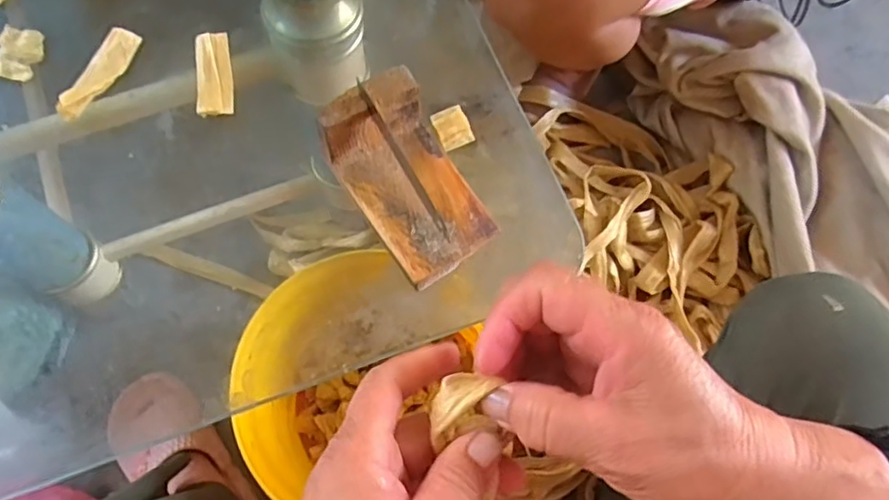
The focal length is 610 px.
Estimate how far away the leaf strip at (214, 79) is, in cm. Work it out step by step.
Endpoints: (213, 32), (215, 116)
Physical size ≈ 5.5 cm
Apparent size = √((215 − 213)² + (116 − 32)²) = 84 px
Depth = focal length × physical size ÷ apparent size = 610 × 5.5 ÷ 84 = 39.9 cm
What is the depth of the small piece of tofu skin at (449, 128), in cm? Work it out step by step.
Endpoints: (444, 109), (461, 147)
Physical size ≈ 2.7 cm
Apparent size = √((461 − 444)² + (147 − 109)²) = 42 px
Depth = focal length × physical size ÷ apparent size = 610 × 2.7 ÷ 42 = 39.2 cm
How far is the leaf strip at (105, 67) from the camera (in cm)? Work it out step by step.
Endpoints: (132, 32), (65, 118)
Physical size ≈ 7.1 cm
Apparent size = √((132 − 65)² + (118 − 32)²) = 109 px
Depth = focal length × physical size ÷ apparent size = 610 × 7.1 ÷ 109 = 39.7 cm
